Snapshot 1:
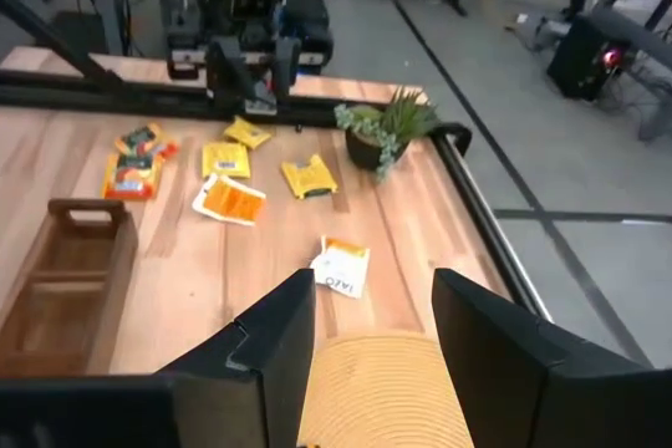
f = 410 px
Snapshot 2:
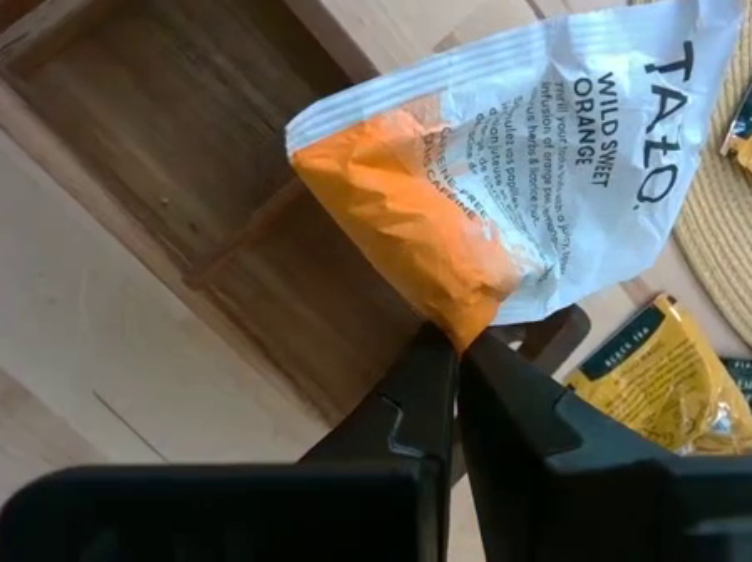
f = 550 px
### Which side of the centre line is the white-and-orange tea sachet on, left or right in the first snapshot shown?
Left.

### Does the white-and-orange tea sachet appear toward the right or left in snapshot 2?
Right.

